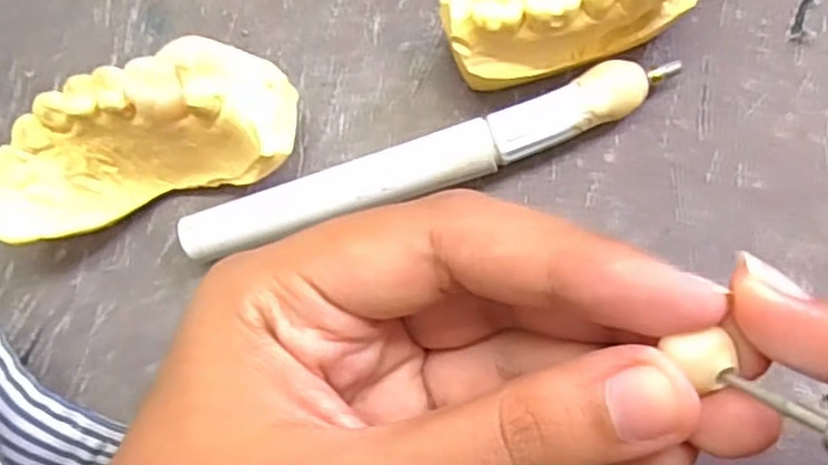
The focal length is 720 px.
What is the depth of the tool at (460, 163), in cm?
16.2
